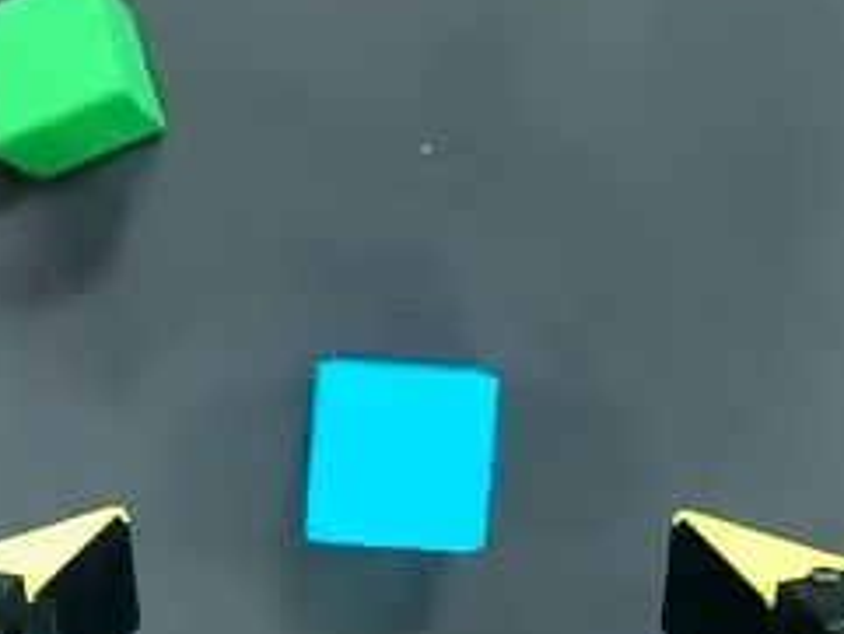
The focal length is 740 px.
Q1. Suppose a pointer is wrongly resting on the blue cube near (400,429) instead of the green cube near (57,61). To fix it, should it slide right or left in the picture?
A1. Left.

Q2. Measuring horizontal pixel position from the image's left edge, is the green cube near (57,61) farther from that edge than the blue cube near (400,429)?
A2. No.

